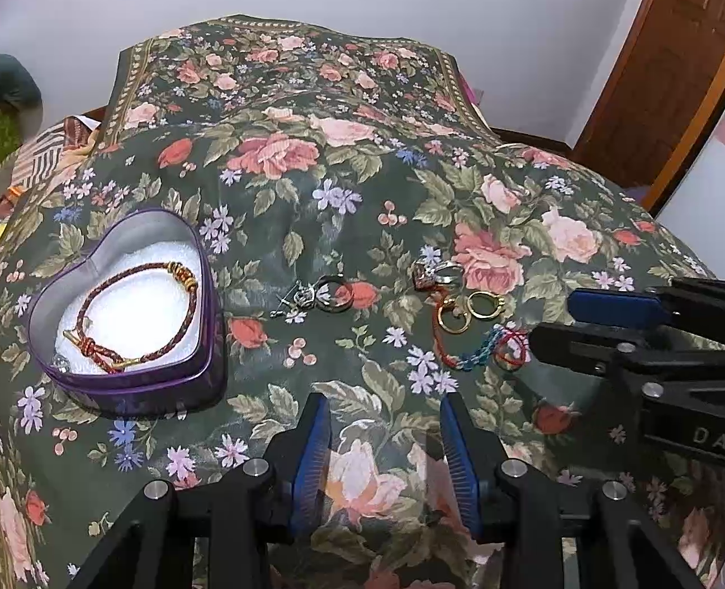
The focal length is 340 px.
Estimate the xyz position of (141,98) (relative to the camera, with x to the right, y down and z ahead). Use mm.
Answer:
(-325, -289, 361)

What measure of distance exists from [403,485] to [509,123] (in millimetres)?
2043

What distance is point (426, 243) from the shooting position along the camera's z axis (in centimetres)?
20.2

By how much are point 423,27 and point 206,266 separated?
1544 mm

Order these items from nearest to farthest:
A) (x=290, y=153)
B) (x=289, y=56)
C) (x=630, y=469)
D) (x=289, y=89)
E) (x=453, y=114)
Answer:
1. (x=630, y=469)
2. (x=290, y=153)
3. (x=289, y=89)
4. (x=289, y=56)
5. (x=453, y=114)

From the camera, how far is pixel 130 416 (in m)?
0.112

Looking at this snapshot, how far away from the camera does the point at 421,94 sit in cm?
59.7

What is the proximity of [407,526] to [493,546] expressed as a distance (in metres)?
0.037

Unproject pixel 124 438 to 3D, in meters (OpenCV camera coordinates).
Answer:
(-0.098, 0.055, 0.105)

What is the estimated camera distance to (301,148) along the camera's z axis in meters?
0.212

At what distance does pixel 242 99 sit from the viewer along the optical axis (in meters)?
0.440

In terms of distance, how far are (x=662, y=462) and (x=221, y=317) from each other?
224mm

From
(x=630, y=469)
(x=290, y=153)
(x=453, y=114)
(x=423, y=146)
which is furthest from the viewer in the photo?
(x=453, y=114)

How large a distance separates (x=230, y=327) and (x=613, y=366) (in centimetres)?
15.5

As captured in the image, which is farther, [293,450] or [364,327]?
[364,327]

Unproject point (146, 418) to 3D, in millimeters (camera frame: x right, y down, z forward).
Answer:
(-90, 49, 114)

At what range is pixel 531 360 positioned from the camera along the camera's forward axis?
16.3 centimetres

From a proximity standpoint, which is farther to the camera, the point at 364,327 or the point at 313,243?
the point at 313,243

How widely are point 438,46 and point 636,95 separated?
43.49 inches

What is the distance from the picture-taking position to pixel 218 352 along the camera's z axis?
0.125 meters

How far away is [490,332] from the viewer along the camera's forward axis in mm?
174

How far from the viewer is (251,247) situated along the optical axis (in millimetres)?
180

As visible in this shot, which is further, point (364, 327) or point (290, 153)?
point (290, 153)
